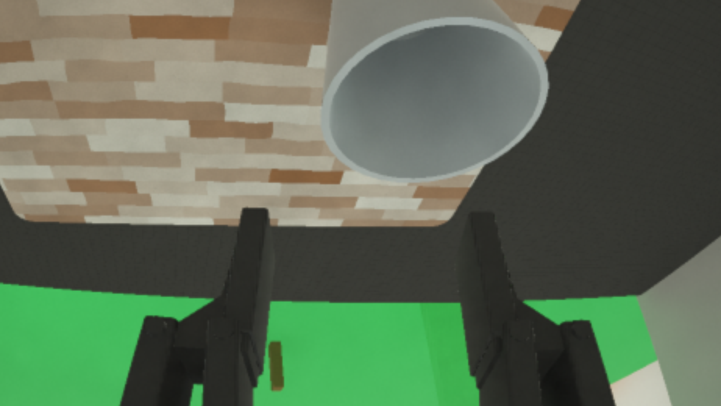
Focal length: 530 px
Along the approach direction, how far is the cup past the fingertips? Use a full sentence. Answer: To be level with the cup, the gripper must still advance 11.6 centimetres.
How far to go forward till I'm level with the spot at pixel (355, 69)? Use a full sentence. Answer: The spot at pixel (355, 69) lies ahead of the gripper tips, along the gripper axis, by 10.8 centimetres.
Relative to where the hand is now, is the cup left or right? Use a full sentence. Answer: From the hand's current position, the cup is to the right.
